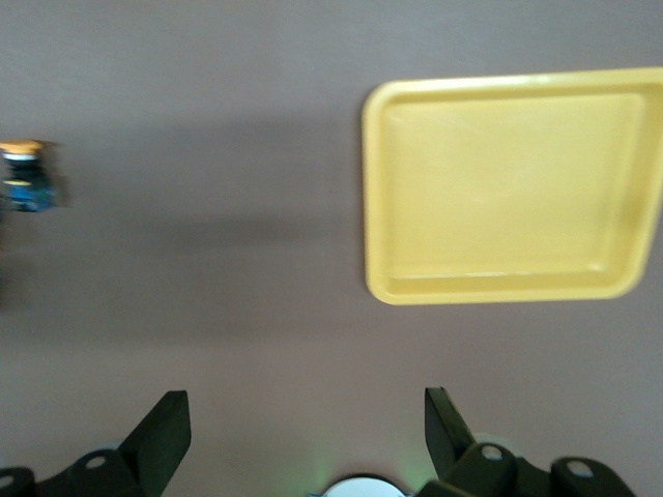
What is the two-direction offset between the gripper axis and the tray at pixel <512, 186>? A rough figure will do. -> right 23 centimeters / up 10 centimeters
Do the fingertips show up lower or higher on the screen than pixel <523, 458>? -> higher
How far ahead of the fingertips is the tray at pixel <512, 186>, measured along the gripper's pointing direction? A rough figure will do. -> roughly 32 centimeters
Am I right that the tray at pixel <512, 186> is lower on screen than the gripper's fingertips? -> no
